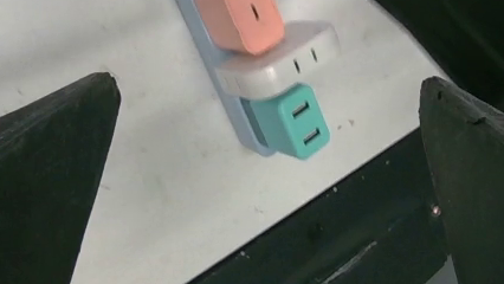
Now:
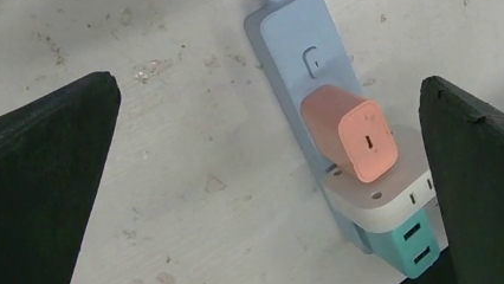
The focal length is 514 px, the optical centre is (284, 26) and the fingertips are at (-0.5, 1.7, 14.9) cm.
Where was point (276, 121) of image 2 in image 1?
[172, 19]
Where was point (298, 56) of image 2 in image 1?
out of view
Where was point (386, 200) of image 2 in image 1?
[270, 64]
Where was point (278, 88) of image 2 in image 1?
out of view
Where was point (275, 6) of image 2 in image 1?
out of view
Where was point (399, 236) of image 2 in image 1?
[287, 113]
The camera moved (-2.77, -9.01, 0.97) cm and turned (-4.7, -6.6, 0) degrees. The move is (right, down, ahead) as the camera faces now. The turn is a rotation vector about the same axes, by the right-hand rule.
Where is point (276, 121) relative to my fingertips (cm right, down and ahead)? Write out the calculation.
Match in image 1: (172, 19)
Lens distortion: small
Without the rotation = (172, 19) rotated by (4.7, 6.6, 0) degrees = (232, -23)
Disparity in y = -23 - 121 = -144 px
Pixels from centre = -23 - 26 = -49 px
Depth = (focal length * move down - pixels from centre * move ahead) / disparity = (514 * (-9.01) - (-49) * 0.97) / (-144) = (-4631.14 - (-47.53)) / (-144) = -4583.61 / (-144) = 31.8 cm
Right of the camera = (x - centre x) * depth / focal length = (276 - 284) * 31.8 / 514 = -0.5 cm
Down from the camera = (y - centre y) * depth / focal length = (121 - 26) * 31.8 / 514 = 5.9 cm
Offset = (right, down, depth) - fingertips = (-0.5, 5.9, 31.8) - (-0.5, 1.7, 14.9) = (0.0, 4.2, 16.9) cm
Between the fingers? no
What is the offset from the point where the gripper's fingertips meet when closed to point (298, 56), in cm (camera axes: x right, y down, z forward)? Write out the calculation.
Match in image 1: out of view, so can't triangulate
Depth ≈ 29.1 cm
Right of the camera = (x - centre x) * depth / focal length = (298 - 284) * 29.1 / 514 = 0.8 cm
Down from the camera = (y - centre y) * depth / focal length = (56 - 26) * 29.1 / 514 = 1.7 cm
Offset = (right, down, depth) - fingertips = (0.8, 1.7, 29.1) - (-0.5, 1.7, 14.9) = (1.3, 0.0, 14.2) cm
Between the fingers? no
